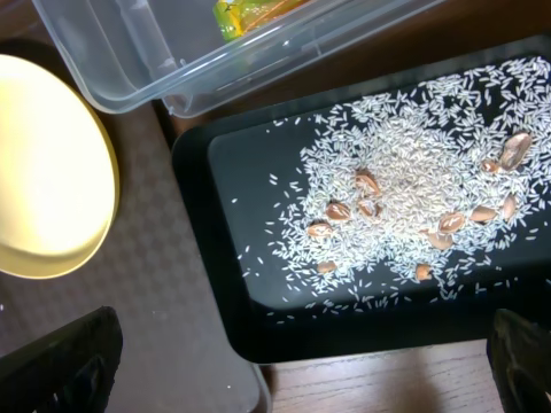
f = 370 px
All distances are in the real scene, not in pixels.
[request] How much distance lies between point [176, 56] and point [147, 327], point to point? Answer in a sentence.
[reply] The real-world distance between point [176, 56] and point [147, 327] is approximately 23.9cm.
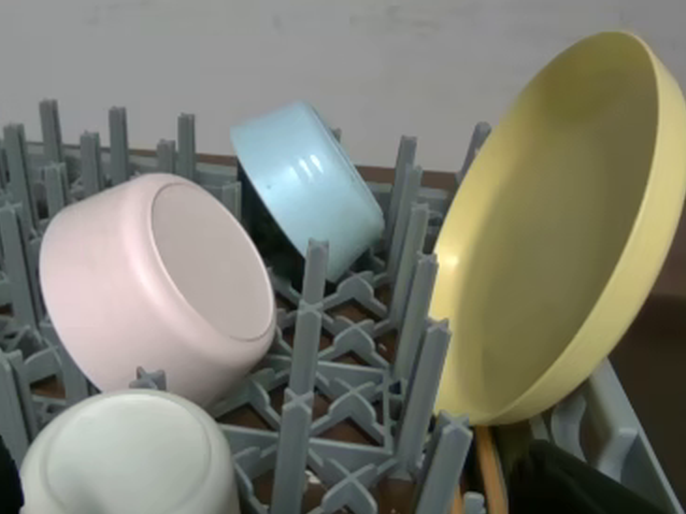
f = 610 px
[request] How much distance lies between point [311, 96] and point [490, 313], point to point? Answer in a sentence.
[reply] The real-world distance between point [311, 96] and point [490, 313] is approximately 34.1cm.
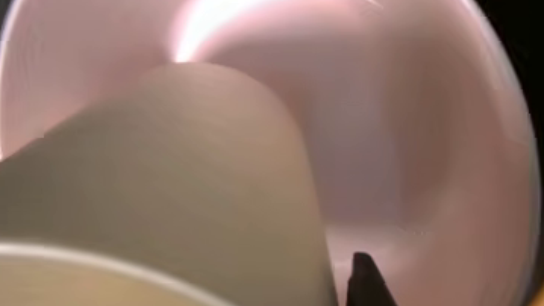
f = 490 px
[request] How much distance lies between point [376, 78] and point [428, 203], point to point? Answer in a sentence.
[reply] The real-world distance between point [376, 78] and point [428, 203] is approximately 3.6cm.
